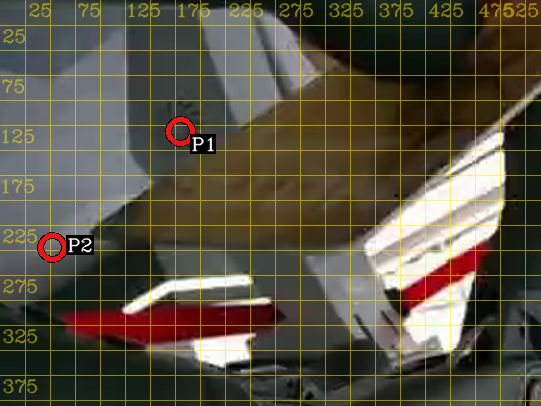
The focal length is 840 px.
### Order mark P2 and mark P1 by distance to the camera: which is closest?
Mark P1.

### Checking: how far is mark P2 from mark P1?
Approximately 1.68 m.

